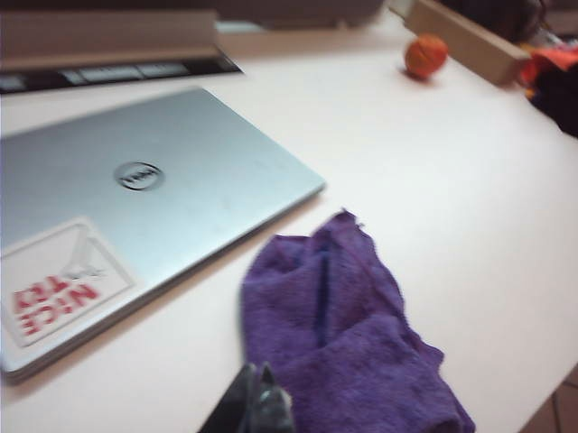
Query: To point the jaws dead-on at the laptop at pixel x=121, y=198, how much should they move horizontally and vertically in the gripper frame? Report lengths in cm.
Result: 15.3cm left and 8.6cm down
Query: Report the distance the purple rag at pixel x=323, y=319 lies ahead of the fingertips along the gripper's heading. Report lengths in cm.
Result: 17.7cm
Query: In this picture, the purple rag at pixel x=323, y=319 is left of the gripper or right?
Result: right
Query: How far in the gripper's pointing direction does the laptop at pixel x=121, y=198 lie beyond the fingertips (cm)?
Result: 27.0cm
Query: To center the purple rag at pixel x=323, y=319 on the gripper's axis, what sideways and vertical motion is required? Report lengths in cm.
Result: 2.9cm right and 14.6cm down
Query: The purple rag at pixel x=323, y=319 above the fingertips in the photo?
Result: yes
